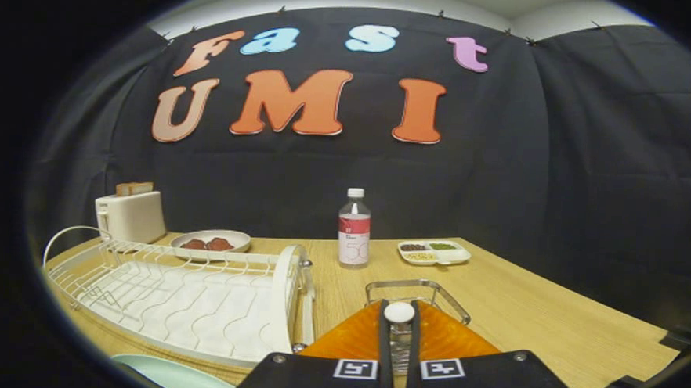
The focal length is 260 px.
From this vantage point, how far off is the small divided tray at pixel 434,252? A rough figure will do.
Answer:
Approx. 55 centimeters.
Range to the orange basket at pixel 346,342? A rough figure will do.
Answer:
Approx. 9 centimeters.
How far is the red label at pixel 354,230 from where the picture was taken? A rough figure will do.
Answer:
Approx. 48 centimeters.
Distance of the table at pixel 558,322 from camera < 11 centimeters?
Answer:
No.
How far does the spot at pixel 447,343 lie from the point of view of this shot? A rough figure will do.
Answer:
Approx. 8 centimeters.
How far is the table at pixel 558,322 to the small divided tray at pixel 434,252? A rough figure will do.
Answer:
Approx. 34 centimeters.
